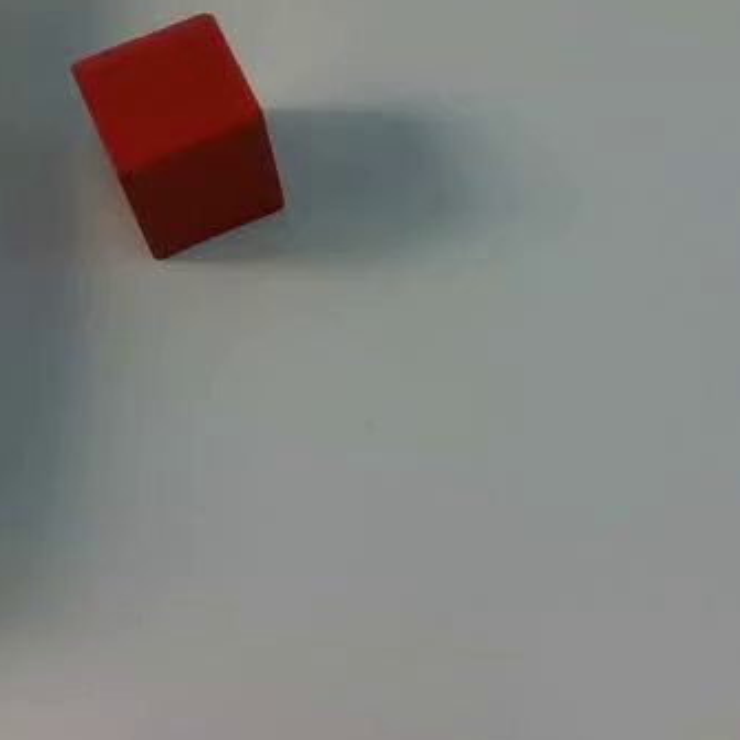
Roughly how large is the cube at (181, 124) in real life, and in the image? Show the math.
Physical span: about 6.7 cm
Endpoints: (143, 37), (227, 230)
Span in pixels = sqrt((227 - 143)^2 + (230 - 37)^2) = 210 px
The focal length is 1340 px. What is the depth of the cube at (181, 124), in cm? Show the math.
Distance = focal length * physical span / span in pixels = 1340 * 6.7 / 210 = 42.8 cm
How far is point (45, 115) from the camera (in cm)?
48.6
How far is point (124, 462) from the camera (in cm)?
42.0
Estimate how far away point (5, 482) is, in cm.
42.0
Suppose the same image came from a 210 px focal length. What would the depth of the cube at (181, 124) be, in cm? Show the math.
Distance = focal length * physical span / span in pixels = 210 * 6.7 / 210 = 6.7 cm
